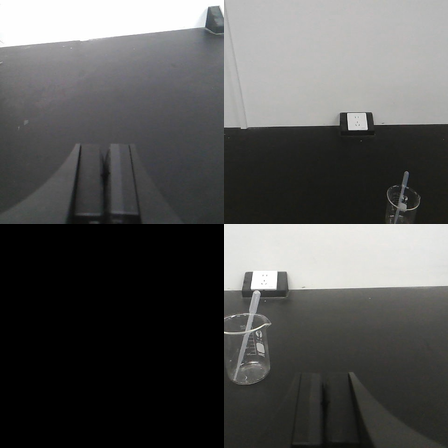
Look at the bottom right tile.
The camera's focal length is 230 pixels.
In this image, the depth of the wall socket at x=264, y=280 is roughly 81 cm.
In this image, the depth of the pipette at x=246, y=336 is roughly 33 cm.
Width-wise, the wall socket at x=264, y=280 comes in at 9 cm.
